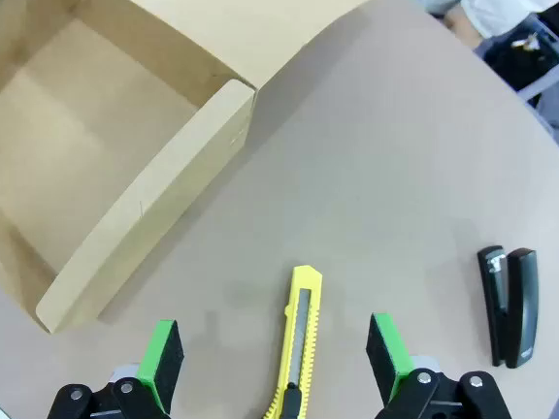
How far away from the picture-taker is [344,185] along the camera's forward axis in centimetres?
28.5

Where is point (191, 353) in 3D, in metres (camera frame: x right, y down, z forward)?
(-0.064, 0.106, 0.239)

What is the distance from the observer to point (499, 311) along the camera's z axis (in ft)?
0.922

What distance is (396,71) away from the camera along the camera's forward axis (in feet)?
1.047

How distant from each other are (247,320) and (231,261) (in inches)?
1.80

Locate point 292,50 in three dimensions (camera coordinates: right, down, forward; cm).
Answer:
(0.9, -10.0, 20.6)

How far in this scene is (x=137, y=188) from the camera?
17.0 cm

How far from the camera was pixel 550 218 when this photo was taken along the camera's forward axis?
0.328 m

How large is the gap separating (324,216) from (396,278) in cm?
8.0

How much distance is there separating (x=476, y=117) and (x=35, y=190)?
1.394ft

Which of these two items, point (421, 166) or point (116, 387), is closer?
point (116, 387)

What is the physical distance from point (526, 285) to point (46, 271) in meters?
0.390

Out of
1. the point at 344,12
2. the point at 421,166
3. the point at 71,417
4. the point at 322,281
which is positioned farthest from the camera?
the point at 421,166

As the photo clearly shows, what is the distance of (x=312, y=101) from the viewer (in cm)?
29.4

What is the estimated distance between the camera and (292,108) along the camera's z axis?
290 millimetres

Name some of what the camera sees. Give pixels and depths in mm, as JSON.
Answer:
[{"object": "black stapler", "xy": [510, 306], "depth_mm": 260}, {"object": "knife", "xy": [297, 347], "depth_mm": 252}]

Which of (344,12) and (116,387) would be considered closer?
(116,387)

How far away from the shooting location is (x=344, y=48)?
1.026 feet
